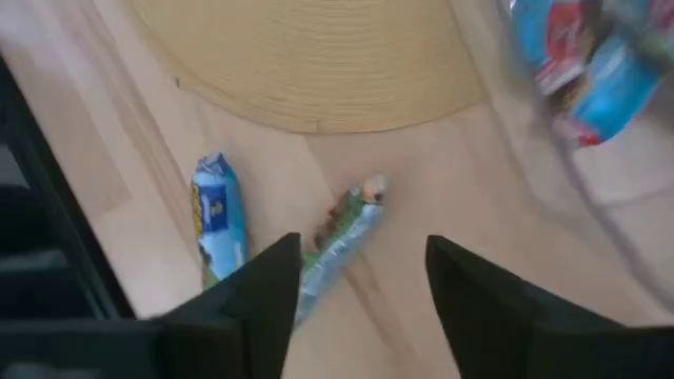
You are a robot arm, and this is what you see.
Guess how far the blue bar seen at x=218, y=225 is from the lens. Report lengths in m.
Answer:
0.220 metres
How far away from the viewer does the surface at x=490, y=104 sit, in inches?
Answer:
8.1 inches
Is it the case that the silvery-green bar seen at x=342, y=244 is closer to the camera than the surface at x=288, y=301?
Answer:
no
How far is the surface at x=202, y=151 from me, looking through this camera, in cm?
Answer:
24.7 centimetres
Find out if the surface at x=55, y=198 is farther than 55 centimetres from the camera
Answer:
no
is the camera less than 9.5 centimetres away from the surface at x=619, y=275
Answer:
no
